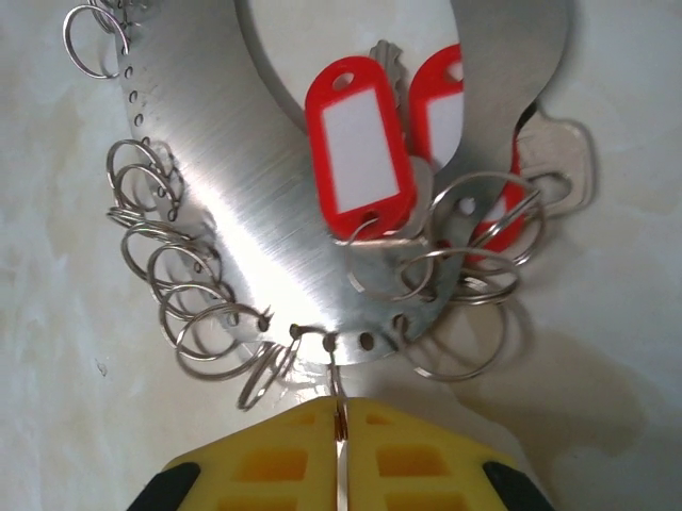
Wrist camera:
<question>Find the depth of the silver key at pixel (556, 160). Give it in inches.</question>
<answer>Approx. 3.4 in</answer>
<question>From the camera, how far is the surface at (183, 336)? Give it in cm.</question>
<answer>Approx. 12.2 cm</answer>
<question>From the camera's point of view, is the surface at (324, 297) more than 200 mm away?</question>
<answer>No</answer>
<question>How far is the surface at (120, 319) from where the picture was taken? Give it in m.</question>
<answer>Approx. 0.135 m</answer>
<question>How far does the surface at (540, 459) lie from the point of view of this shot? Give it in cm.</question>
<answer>Approx. 8.2 cm</answer>
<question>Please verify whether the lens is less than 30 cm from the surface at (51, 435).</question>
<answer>Yes</answer>
